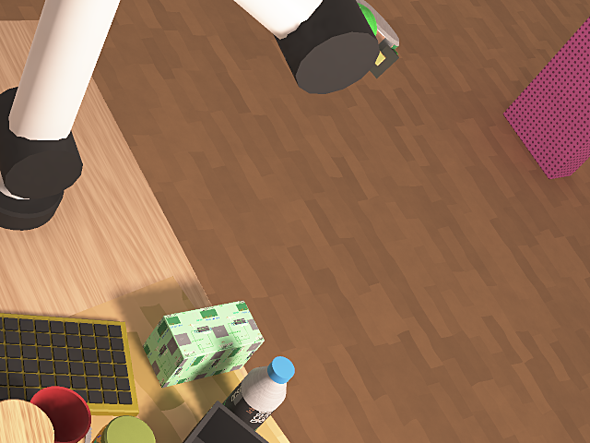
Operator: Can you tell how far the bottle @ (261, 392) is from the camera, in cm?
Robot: 131 cm.
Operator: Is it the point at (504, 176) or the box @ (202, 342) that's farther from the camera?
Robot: The point at (504, 176).
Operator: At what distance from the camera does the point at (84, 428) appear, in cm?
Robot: 122 cm.
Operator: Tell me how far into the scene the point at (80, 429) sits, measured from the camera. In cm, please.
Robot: 123 cm.
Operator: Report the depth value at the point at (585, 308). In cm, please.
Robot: 335 cm.
